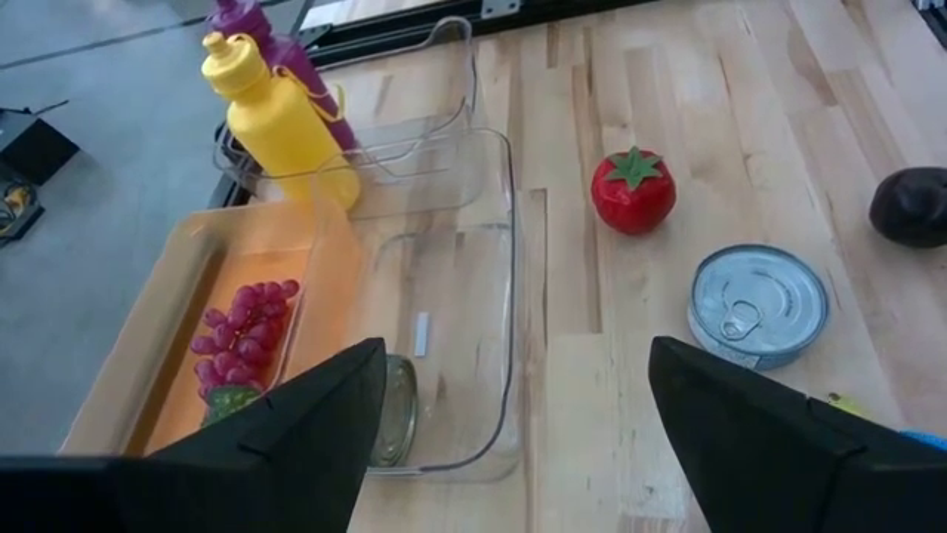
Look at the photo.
Prompt: After a 4.9 inches push forward along its pointing axis, is the end effector still shy of the fruit at (632, 182)?
Response: Yes

Prompt: how far left or right do the fingers have to go to be in line with the fruit at (632, 182)
Round it. Don't use digits.
Response: Right by four inches

Prompt: Must the jaws be moved left so they line up with the can at (758, 310)?
Response: No

